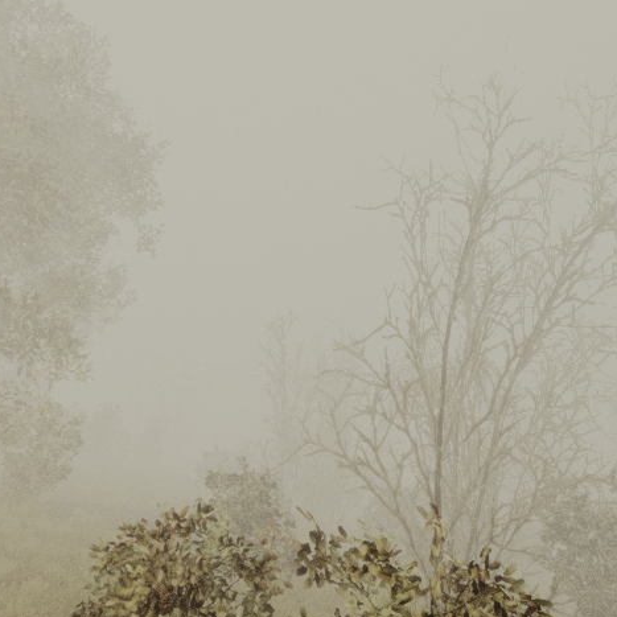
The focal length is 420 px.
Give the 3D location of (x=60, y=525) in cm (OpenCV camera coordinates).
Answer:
(-634, 551, 1033)

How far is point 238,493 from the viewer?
10519 millimetres

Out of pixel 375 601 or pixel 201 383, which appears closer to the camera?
pixel 375 601

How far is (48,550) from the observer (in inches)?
347

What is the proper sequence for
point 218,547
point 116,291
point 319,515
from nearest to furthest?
point 218,547, point 116,291, point 319,515

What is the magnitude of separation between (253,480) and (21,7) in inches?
566

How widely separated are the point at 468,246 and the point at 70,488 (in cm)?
1559

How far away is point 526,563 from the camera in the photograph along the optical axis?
1029 inches

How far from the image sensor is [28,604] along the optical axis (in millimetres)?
5573

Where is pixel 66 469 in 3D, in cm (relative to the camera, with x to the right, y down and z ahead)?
(-743, 494, 1245)

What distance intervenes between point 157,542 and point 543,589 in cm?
2048

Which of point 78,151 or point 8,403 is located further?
point 8,403

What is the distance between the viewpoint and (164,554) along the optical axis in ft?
12.9

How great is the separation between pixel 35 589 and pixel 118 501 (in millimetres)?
11905

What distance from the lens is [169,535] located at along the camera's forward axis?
13.0 feet

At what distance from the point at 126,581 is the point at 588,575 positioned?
12.3 metres

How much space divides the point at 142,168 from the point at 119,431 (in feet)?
84.0

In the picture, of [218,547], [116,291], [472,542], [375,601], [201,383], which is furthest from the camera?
[201,383]

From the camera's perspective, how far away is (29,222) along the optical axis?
9281mm

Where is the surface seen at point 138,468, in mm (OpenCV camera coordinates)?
(-11699, 10890, 28018)

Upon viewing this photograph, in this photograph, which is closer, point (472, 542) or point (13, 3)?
point (472, 542)

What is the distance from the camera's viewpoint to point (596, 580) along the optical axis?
11098 millimetres

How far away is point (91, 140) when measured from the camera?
13.4 m
